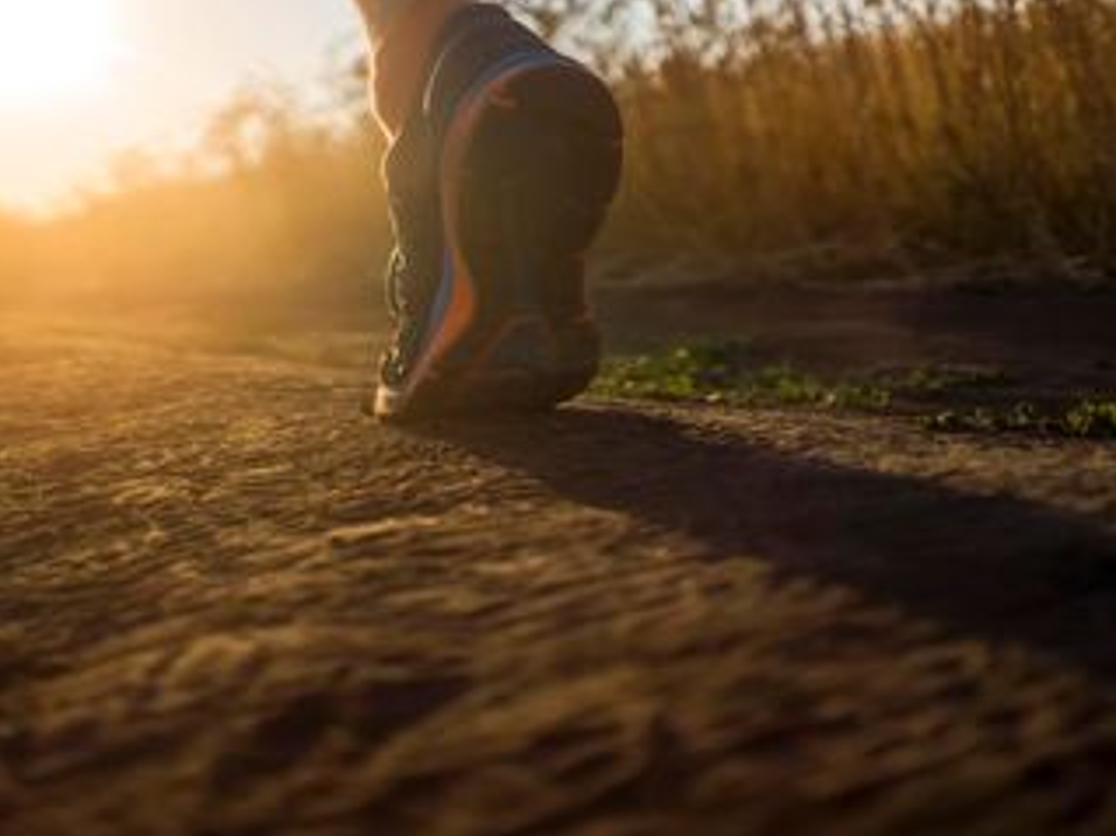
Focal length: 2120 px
Q1. Say the depth of the black running shoe at pixel [495, 225]. Measure in metres. Tell me briefly.
A1. The camera is 1.21 m from the black running shoe at pixel [495, 225].

Q2. What is the Euclidean distance between the black running shoe at pixel [495, 225] and pixel [526, 110] (metres)? Tell me briefly.
A2. Roughly 0.07 m in a straight line.

Q3. i need the depth for pixel [561, 348]
Measure in metres. Tell me briefly.
A3. The camera is 1.23 m from pixel [561, 348].

Q4. is pixel [526, 110] closer than 0.6 m to the camera
Return a boolean.
A4. False

